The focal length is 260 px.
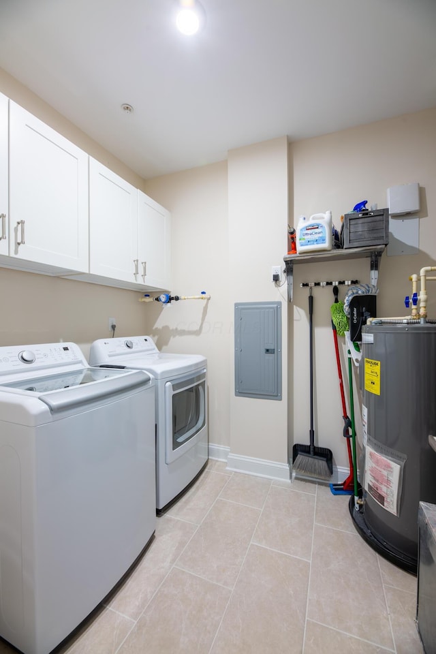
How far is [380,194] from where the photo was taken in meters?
1.99

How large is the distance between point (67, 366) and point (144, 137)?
6.26 feet

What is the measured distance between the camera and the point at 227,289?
96.3 inches

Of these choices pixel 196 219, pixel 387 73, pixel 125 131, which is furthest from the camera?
pixel 196 219

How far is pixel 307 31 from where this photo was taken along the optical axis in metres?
1.36

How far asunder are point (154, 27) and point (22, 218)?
1191 millimetres

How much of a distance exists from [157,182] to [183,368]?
2061 millimetres

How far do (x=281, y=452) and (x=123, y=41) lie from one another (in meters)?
2.86

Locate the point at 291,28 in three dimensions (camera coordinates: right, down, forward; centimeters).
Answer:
(38, -155, 135)

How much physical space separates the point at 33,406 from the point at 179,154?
238 cm

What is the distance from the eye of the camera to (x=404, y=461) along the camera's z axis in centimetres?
134

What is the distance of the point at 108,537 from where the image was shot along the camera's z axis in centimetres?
115

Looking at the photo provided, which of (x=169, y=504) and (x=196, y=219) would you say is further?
(x=196, y=219)

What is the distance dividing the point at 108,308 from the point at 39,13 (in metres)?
1.72

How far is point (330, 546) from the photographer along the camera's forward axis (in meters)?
1.47

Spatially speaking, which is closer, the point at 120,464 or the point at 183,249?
the point at 120,464

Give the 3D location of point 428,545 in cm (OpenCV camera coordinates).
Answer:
(76, 78, 93)

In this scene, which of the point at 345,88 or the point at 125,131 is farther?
the point at 125,131

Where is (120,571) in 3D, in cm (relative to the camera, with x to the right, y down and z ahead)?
(-46, 115, 122)

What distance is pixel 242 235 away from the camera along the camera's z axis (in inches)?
89.4

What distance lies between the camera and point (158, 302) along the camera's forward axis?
8.96 feet

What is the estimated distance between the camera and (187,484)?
1950mm

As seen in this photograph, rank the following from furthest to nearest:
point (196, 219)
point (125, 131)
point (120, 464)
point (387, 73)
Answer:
point (196, 219), point (125, 131), point (387, 73), point (120, 464)
